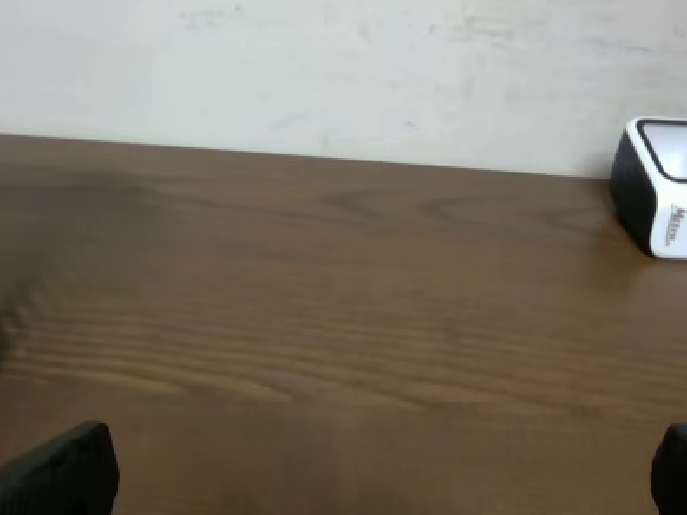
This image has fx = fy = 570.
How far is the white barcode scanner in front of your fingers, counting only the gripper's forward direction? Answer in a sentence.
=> Depth-wise, along the approach, the white barcode scanner lies in front of the fingers by 0.362 meters.
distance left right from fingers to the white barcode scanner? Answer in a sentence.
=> The left/right displacement of the white barcode scanner relative to the tool tip is 0.244 meters to the right.
